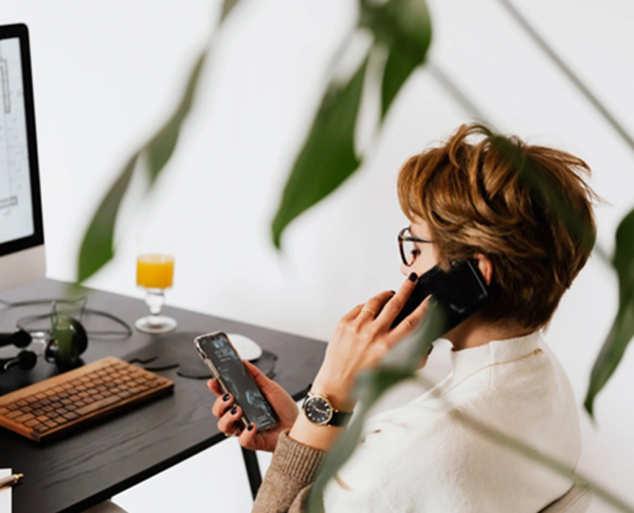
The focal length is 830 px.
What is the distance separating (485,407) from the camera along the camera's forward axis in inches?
36.5

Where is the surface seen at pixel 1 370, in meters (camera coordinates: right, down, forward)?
(-0.54, 0.20, 1.44)

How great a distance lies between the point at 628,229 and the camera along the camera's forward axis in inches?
9.8

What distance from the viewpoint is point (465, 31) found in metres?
1.83

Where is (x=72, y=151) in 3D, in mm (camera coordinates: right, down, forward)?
(-743, -318, 2535)

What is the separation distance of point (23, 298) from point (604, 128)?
50.5 inches

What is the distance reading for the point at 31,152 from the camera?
153 cm

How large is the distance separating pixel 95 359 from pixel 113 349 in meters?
0.06

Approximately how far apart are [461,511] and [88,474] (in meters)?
0.52

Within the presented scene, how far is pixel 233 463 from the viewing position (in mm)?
2332

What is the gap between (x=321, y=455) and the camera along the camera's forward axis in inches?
39.8

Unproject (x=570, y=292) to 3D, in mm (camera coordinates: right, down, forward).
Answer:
(557, 80, 1834)

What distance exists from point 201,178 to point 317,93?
2.12 m

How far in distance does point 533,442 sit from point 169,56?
1664mm

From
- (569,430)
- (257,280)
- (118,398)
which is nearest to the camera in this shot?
(569,430)

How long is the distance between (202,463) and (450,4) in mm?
1391

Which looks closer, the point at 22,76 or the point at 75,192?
the point at 22,76

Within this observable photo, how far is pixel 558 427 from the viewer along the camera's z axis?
1.00 m

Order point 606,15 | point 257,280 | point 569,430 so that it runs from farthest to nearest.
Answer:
point 257,280
point 606,15
point 569,430

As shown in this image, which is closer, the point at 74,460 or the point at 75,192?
the point at 74,460

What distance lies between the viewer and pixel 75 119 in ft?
8.20

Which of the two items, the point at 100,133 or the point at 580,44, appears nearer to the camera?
the point at 580,44

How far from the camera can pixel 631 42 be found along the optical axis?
1.68 metres
